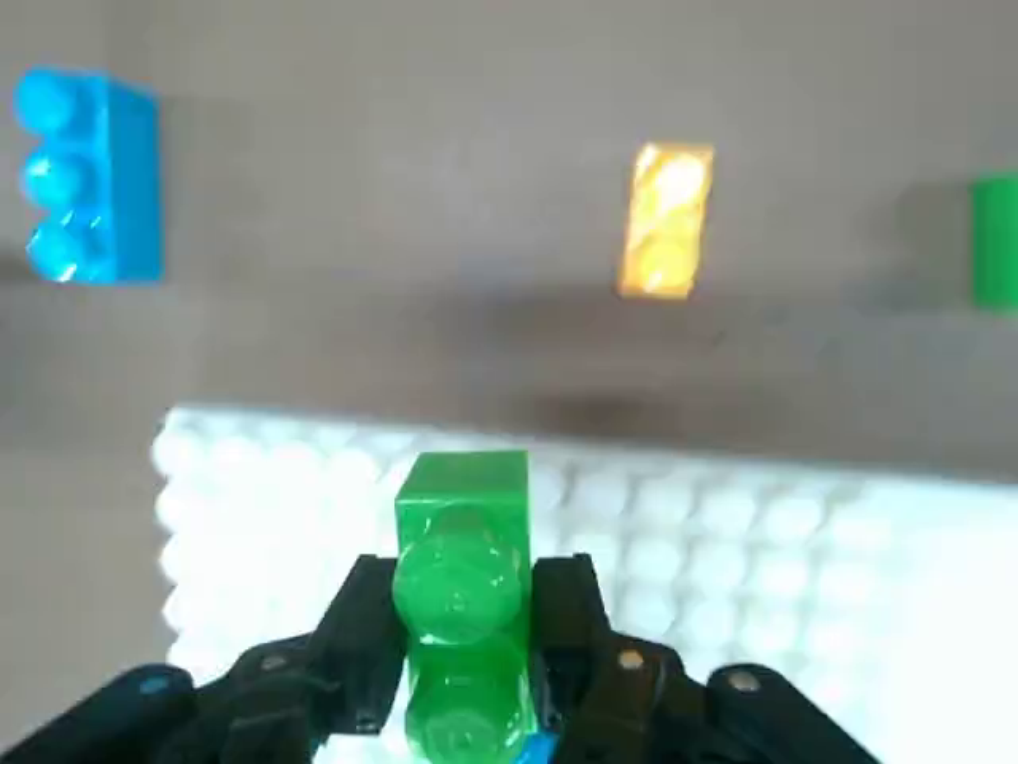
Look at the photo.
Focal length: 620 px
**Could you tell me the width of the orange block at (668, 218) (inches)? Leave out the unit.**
1.3

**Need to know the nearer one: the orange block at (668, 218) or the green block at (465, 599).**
green block

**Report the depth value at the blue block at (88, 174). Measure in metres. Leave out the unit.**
0.286

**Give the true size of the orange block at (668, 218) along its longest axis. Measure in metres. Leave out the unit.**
0.063

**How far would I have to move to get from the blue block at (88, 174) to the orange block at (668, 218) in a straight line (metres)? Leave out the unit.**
0.268

